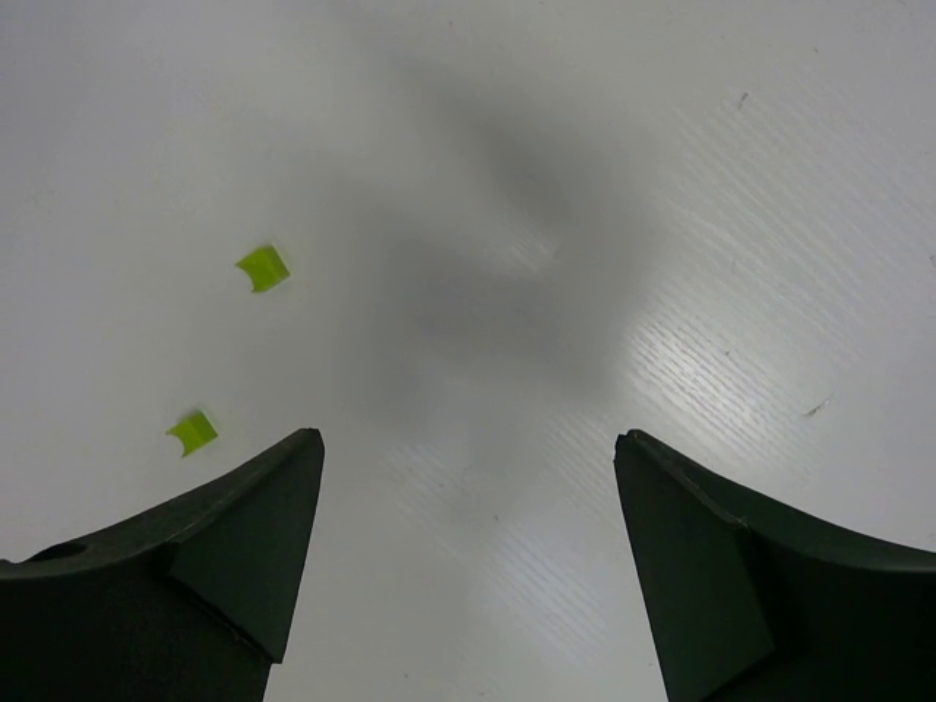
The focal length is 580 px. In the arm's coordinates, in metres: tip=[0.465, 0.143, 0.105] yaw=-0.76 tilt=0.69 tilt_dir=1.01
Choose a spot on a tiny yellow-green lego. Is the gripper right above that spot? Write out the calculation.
Tiny yellow-green lego: at (265, 266)
Where the gripper would land: (511, 358)
Gap right in the picture ≈ -0.117 m
Gap up in the picture ≈ 0.042 m
Picture right, in the arm's axes = (cos(yaw), sin(yaw)) = (cos(-0.76), sin(-0.76)) = (0.725, -0.689)
Picture up, in the arm's axes = (-sin(yaw), cos(yaw)) = (0.689, 0.725)
Move = gap right · picture right + gap up · picture up = -0.117 · (0.725, -0.689) + 0.042 · (0.689, 0.725) = (-0.056, 0.111) m
Target = tip + move = (0.465, 0.143) + (-0.056, 0.111) = (0.409, 0.254) m
Distance to move = √((-0.056)² + 0.111²) = 0.124 m
Lined up (within 0.02 m)? 0.124 ≥ 0.02, so no
